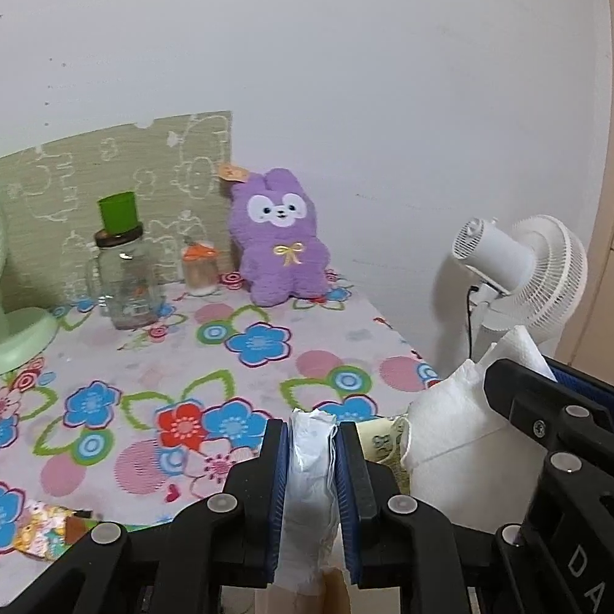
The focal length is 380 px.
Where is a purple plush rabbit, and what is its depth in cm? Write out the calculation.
Location: (273, 218)
Edge pixels: (240, 246), (315, 227)
Apparent size = sqrt((315 - 240)**2 + (246 - 227)**2) = 77 px
True size ~ 11.5 cm
Distance from the camera = focal length * true size / apparent size = 380 * 11.5 / 77 = 56.8 cm
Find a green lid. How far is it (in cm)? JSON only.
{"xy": [120, 218], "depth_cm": 42.6}
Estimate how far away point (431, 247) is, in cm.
77.7
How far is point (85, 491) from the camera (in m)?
0.276
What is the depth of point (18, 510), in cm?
24.4
